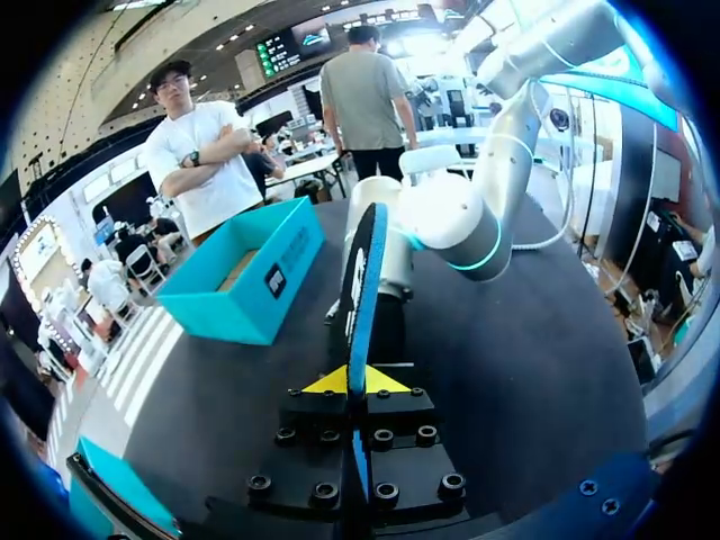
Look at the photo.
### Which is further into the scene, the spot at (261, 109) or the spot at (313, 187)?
The spot at (261, 109)

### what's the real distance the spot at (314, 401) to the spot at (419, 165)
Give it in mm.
1467 mm

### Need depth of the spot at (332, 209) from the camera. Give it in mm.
840 mm

